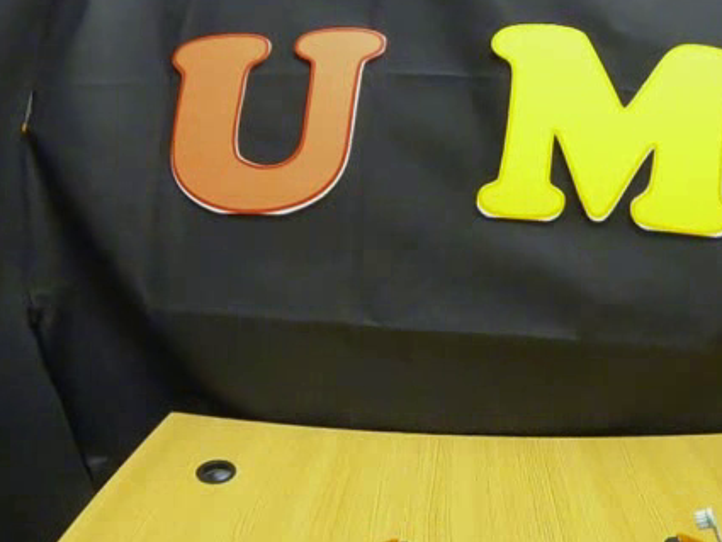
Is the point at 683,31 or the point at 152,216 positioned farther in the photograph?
the point at 152,216

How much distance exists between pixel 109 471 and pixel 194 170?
509 mm

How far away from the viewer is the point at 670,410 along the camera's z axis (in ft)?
1.91

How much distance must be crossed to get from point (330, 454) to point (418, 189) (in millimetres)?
390

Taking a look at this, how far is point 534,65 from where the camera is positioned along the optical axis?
0.55m

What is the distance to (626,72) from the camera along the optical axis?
1.735ft

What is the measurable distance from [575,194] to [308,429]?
0.50 metres

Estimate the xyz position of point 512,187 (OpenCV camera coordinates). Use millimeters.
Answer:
(162, -107, 579)

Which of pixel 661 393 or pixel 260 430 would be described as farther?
pixel 260 430

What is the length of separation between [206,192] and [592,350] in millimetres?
516

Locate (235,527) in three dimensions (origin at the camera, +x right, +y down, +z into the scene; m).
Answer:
(-0.160, 0.303, 0.531)

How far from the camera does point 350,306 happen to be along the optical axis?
63.5cm

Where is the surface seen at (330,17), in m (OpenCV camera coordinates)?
(-0.062, -0.346, 0.603)

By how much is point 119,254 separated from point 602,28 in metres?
0.65

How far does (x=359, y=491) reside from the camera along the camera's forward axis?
0.59m

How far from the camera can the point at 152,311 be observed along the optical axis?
68.1cm

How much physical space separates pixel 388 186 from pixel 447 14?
0.24 meters

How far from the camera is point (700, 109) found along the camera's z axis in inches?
20.18

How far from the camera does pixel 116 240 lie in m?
0.66

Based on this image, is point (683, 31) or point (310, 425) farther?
point (310, 425)

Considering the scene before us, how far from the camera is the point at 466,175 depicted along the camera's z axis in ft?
1.95
